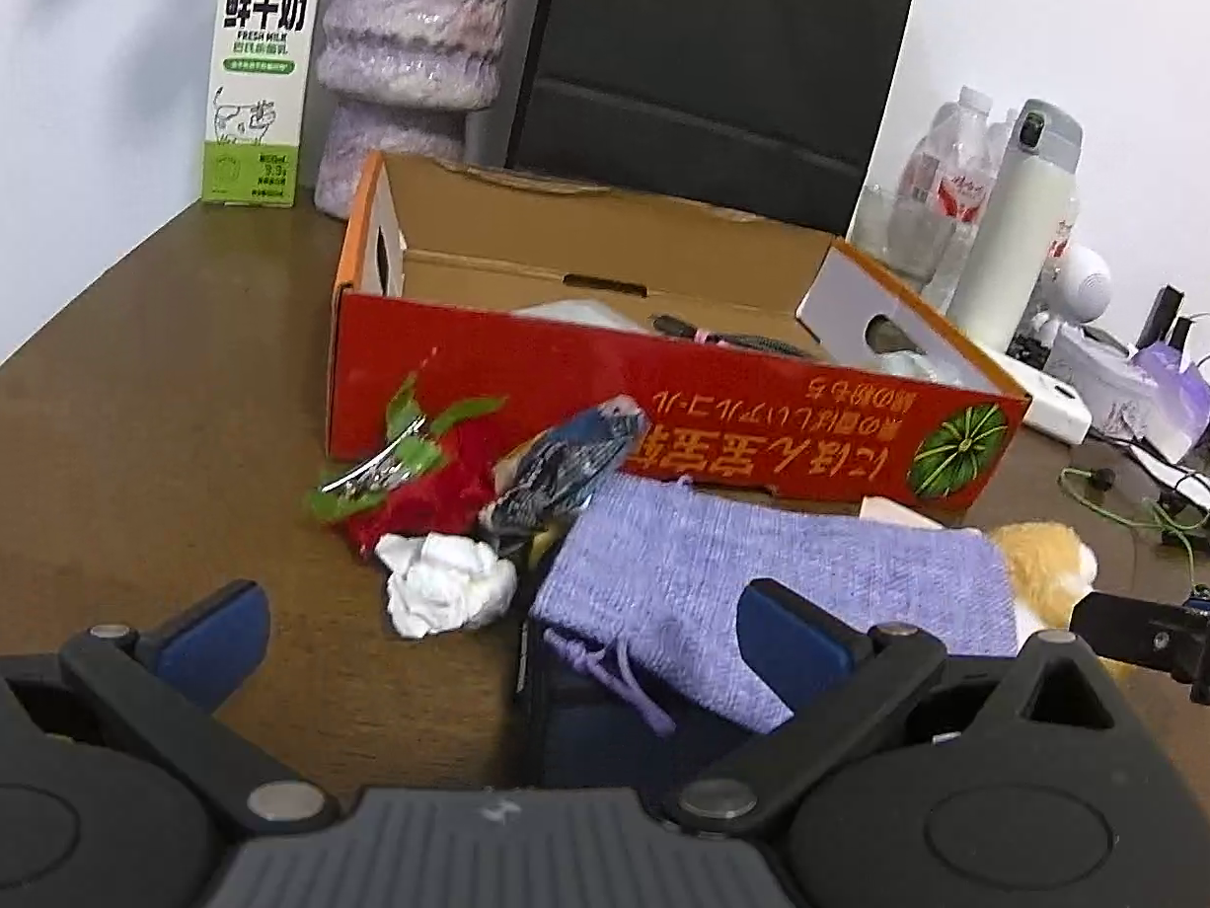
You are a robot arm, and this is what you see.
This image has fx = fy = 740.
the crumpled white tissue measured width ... 3.9 cm
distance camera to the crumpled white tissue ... 21.0 cm
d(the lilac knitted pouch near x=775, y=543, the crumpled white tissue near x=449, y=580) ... 9.8 cm
